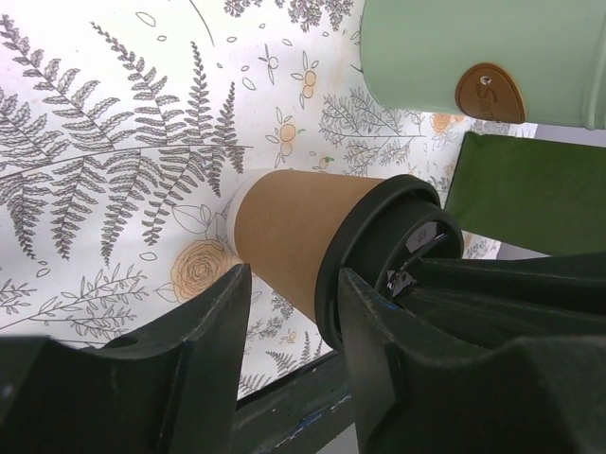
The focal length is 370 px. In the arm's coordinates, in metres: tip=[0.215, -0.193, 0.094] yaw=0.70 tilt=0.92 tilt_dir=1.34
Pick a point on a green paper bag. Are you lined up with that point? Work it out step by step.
Green paper bag: at (531, 194)
Where the gripper would land if lowered vertically: (187, 225)
Offset right in the image ≈ 0.335 m
Offset up in the image ≈ -0.034 m, after correcting for the viewing angle (in raw pixels, the point is above the landing spot)
Image right, in the arm's axes = (cos(yaw), sin(yaw)) = (cos(0.70), sin(0.70)) = (0.765, 0.644)
Image up, in the arm's axes = (-sin(yaw), cos(yaw)) = (-0.644, 0.765)
Move = offset right × image right + offset up × image up = 0.335 × (0.765, 0.644) + (-0.034) × (-0.644, 0.765) = (0.278, 0.190) m
Goal = tip + move = (0.215, -0.193) + (0.278, 0.190) = (0.493, -0.003) m
Distance to move = √(0.278² + 0.190²) = 0.337 m
Lined up (within 0.02 m)? 0.337 ≥ 0.02, so no
